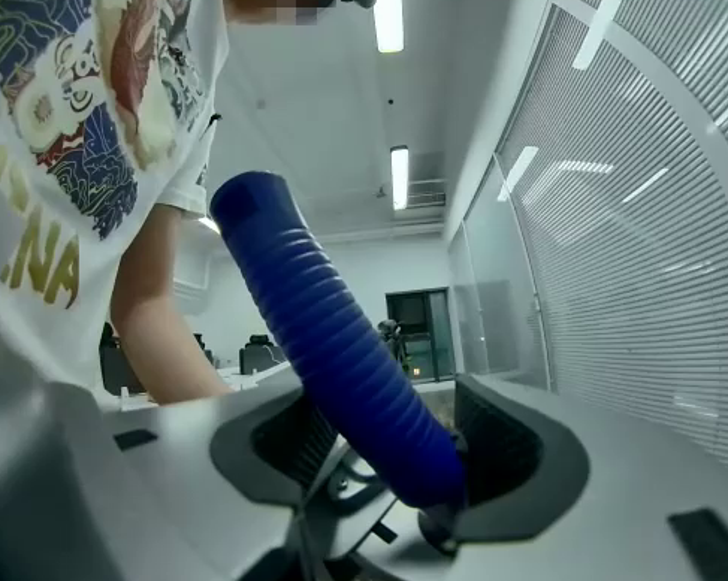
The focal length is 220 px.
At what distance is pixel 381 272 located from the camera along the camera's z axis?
4470mm

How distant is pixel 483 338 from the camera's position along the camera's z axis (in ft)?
8.321

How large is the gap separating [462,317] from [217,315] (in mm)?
4938

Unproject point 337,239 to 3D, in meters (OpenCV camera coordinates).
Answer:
(-0.582, -1.064, 4.688)

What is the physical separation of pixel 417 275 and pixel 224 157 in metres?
3.936

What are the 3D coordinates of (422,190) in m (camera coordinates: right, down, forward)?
(1.048, -1.838, 3.774)

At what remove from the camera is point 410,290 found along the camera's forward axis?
433.5 centimetres

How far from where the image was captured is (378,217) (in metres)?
4.519

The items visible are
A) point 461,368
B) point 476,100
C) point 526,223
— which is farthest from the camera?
point 461,368

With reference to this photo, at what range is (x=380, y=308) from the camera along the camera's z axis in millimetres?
4357

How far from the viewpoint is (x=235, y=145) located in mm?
2696

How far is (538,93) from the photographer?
32.42 inches

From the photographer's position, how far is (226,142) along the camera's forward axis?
2626mm

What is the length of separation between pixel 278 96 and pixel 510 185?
9.176 ft

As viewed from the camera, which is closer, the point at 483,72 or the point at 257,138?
the point at 483,72

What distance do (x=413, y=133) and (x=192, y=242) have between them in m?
4.776

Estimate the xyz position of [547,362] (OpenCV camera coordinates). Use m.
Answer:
(1.209, 0.522, 1.205)

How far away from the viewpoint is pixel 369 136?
9.002ft

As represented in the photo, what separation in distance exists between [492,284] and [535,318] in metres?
0.859

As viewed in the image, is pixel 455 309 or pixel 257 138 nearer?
pixel 257 138

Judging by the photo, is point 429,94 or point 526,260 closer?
point 526,260

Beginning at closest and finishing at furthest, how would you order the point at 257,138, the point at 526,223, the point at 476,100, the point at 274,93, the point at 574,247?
the point at 574,247 → the point at 526,223 → the point at 476,100 → the point at 274,93 → the point at 257,138

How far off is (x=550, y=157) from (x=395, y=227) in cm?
357.4
